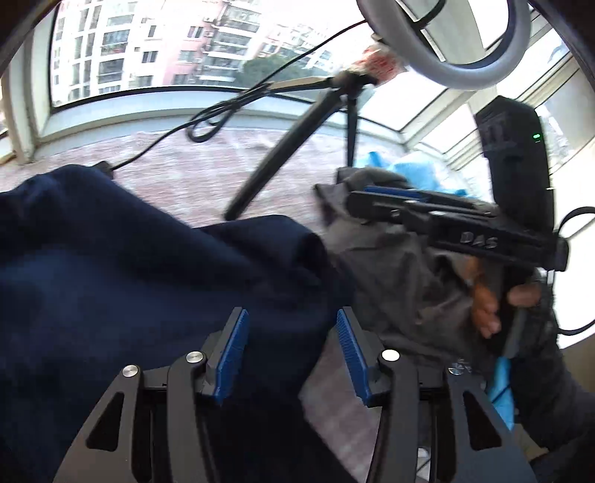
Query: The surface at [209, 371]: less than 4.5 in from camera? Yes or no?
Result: yes
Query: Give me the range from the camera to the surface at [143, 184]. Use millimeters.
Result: 177 mm
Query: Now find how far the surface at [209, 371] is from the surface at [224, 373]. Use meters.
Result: 0.005 m
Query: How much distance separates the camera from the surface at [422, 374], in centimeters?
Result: 6.1 cm
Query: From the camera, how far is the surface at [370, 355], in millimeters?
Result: 72 mm
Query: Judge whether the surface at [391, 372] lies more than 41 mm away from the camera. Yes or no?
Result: yes
